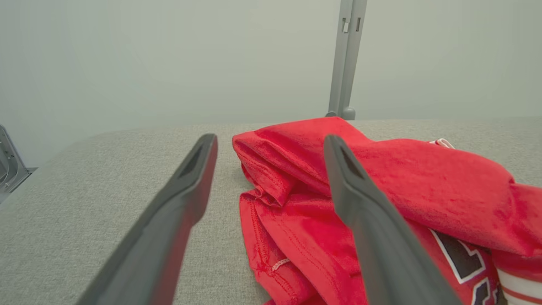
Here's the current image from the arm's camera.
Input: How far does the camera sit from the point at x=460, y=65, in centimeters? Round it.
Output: Approx. 76cm.
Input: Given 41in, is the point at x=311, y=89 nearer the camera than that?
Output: Yes.
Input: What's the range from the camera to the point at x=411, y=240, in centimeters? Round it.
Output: Approx. 7cm.
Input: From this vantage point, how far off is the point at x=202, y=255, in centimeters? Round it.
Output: Approx. 25cm.
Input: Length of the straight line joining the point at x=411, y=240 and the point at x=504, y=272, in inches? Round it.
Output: Approx. 7in.
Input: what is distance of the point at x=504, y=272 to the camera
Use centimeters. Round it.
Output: Approx. 19cm.
